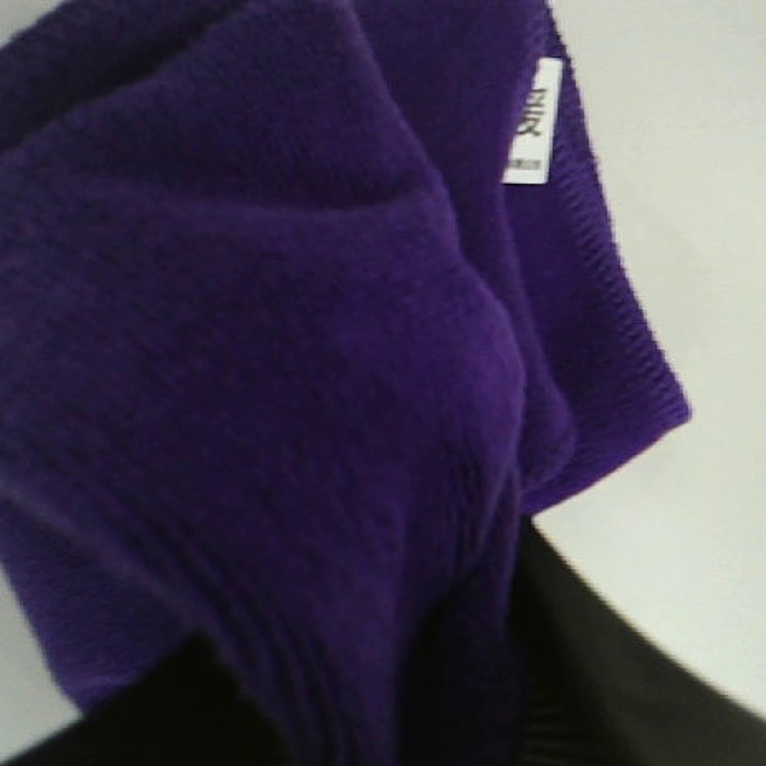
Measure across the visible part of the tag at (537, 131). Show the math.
Physical span ≈ 2.9 cm
Opposite edges: (525, 183), (556, 57)
Span in the image = √((556 - 525)² + (183 - 57)²) = 130 px
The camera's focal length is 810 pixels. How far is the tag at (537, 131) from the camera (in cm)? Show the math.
Depth = focal length × physical span / span in the image = 810 × 2.9 / 130 = 18.1 cm
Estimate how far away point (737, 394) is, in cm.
21.0
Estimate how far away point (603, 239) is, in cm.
18.6
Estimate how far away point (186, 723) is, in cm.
6.9
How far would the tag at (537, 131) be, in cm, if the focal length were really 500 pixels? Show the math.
Depth = focal length × physical span / span in the image = 500 × 2.9 / 130 = 11.2 cm
